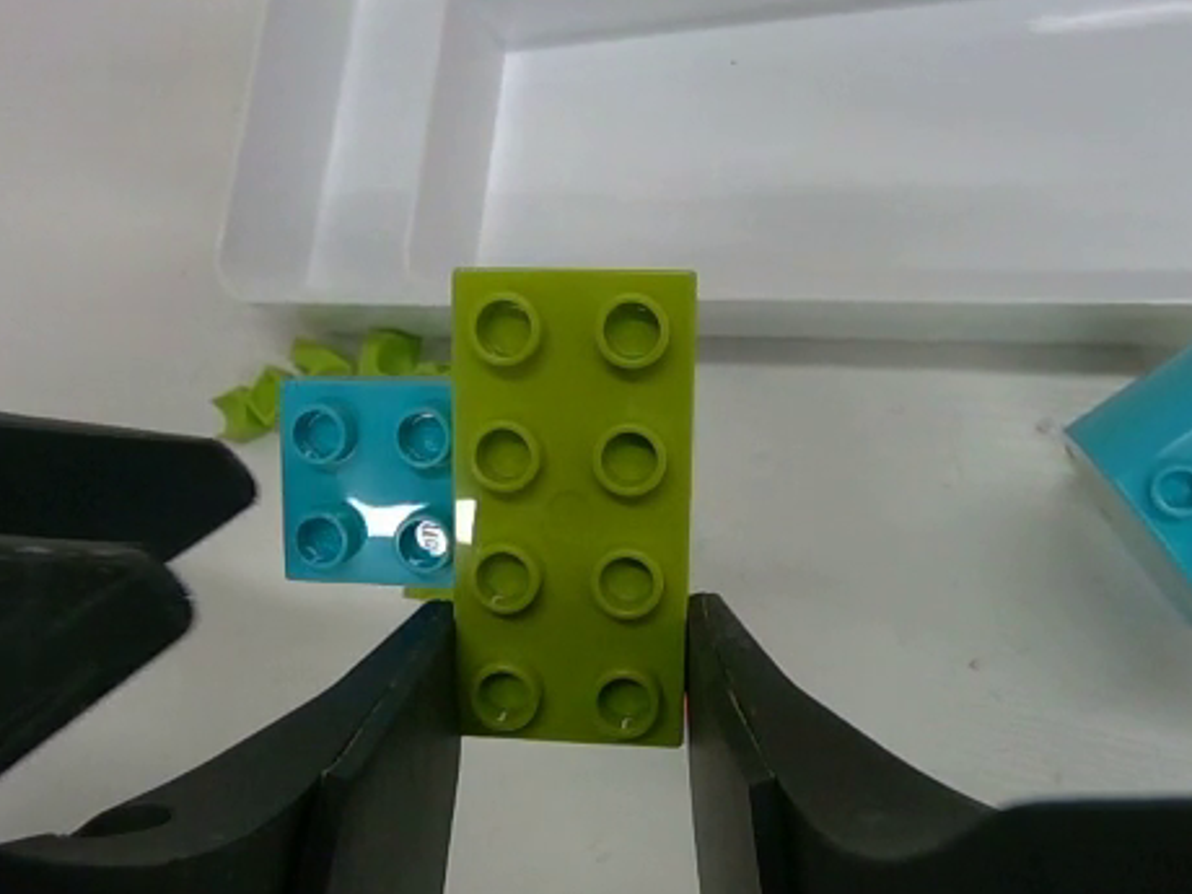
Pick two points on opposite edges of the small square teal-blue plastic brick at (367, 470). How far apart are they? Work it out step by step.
Real span ≈ 3.1 cm
Endpoints: (364, 376), (372, 583)
Span in the image = √((372 − 364)² + (583 − 376)²) = 207 px
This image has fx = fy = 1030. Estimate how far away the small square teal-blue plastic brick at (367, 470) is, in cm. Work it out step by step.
Distance from the camera = focal length × real span / span in the image = 1030 × 3.1 / 207 = 15.4 cm
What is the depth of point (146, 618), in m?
0.126
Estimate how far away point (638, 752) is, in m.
0.300
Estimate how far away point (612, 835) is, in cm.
30.0
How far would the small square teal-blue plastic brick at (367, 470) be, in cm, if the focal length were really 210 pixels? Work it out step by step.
Distance from the camera = focal length × real span / span in the image = 210 × 3.1 / 207 = 3.1 cm
